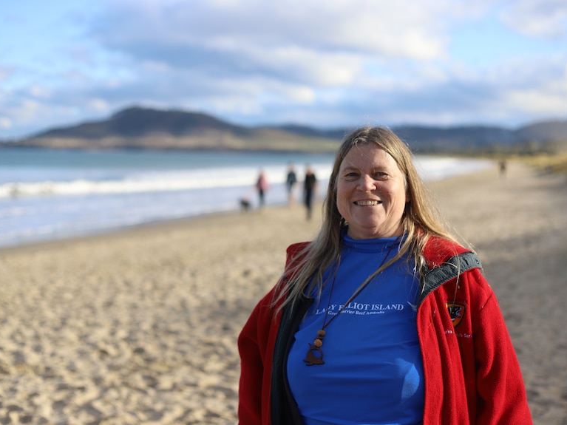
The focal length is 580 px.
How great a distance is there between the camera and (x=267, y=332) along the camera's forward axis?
2.29 meters

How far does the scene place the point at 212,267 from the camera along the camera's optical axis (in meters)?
10.6

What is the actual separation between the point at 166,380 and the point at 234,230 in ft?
38.5

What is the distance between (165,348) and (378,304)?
4437 millimetres

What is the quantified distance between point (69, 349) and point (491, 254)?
7.44 m

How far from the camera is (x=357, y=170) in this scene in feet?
7.36

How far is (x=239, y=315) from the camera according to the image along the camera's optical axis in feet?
23.9

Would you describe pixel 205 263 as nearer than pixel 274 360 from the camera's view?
No

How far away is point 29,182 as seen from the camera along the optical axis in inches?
1439

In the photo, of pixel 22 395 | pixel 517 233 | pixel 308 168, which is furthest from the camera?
pixel 308 168

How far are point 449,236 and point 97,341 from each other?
4.92 meters

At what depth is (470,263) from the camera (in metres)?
2.02

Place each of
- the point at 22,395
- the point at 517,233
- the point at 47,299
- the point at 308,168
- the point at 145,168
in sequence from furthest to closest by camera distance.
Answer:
the point at 145,168 → the point at 308,168 → the point at 517,233 → the point at 47,299 → the point at 22,395

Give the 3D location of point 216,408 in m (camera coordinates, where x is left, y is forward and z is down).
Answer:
(0.52, 4.50, 1.51)

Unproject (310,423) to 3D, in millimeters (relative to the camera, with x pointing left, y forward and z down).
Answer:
(-97, 2127, 771)

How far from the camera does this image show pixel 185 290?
8757 mm

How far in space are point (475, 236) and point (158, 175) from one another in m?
40.1

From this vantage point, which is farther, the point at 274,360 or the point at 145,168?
the point at 145,168

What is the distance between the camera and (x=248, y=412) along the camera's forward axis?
91.1 inches

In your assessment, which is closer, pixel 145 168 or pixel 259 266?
pixel 259 266

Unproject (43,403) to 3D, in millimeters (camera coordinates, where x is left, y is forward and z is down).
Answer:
(1852, 4516, 1475)

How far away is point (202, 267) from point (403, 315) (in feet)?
28.8

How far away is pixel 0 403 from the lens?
4.42 metres
